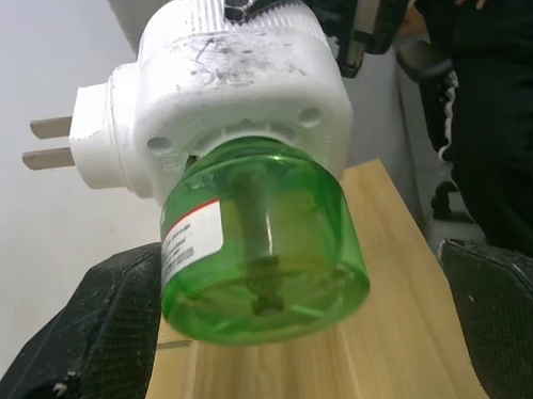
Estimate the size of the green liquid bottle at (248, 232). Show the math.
Physical size ≈ 4.6 cm
Edge pixels: (225, 143), (277, 339)
Size in the image = √((277 - 225)² + (339 - 143)²) = 203 px
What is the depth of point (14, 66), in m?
0.372
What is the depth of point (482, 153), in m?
0.833
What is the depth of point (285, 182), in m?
0.086
